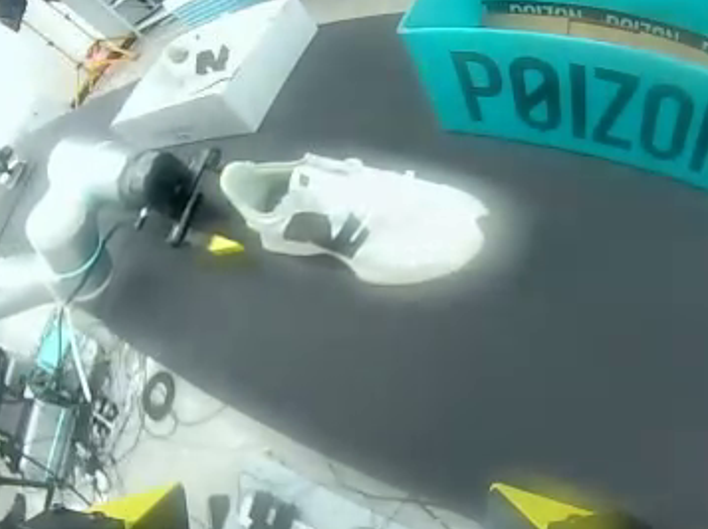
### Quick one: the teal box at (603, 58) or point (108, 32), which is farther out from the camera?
point (108, 32)

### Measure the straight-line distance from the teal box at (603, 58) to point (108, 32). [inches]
214

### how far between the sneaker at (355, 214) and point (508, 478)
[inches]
11

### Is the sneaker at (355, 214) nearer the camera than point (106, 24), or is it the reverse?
sneaker at (355, 214)

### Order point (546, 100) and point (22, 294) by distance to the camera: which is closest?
point (546, 100)

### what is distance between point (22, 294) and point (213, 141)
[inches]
17

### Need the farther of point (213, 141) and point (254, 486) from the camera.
point (254, 486)

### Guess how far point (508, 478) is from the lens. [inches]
12

